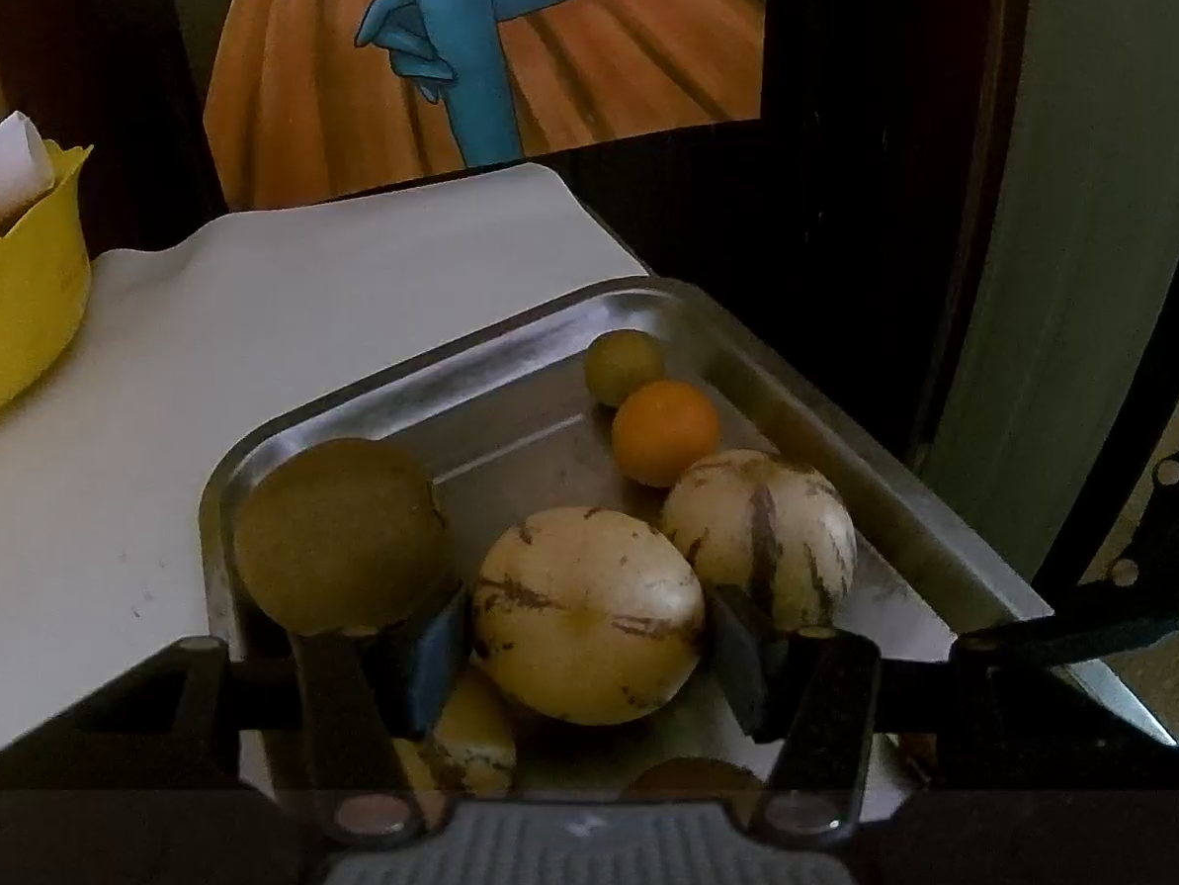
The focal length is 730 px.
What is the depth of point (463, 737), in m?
0.14
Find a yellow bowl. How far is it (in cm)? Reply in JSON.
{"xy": [1, 307], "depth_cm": 26.3}
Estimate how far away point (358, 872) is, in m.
0.05
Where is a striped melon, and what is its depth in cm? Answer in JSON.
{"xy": [754, 521], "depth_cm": 16.4}
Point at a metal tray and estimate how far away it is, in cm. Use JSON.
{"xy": [495, 409], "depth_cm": 26.7}
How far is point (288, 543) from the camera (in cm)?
17.9
